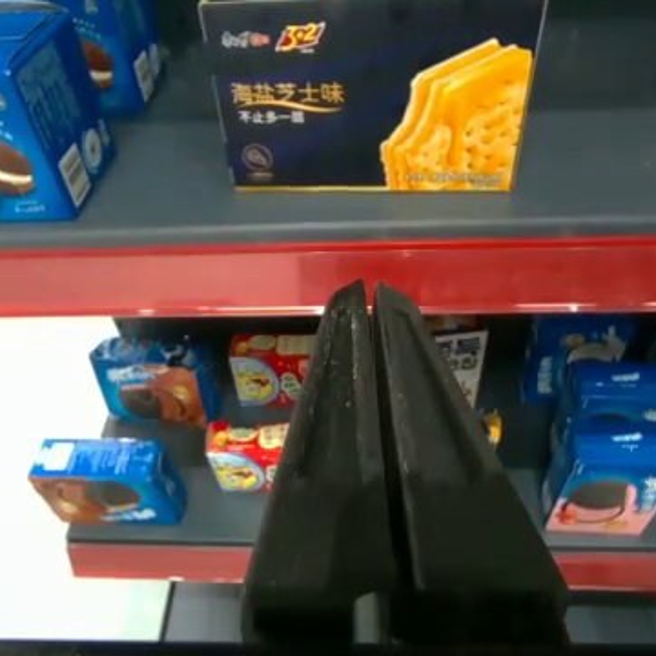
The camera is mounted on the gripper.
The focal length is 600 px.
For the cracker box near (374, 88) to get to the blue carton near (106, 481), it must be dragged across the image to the left.
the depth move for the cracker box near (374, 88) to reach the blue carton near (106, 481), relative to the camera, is farther
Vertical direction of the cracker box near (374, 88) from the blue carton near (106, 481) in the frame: up
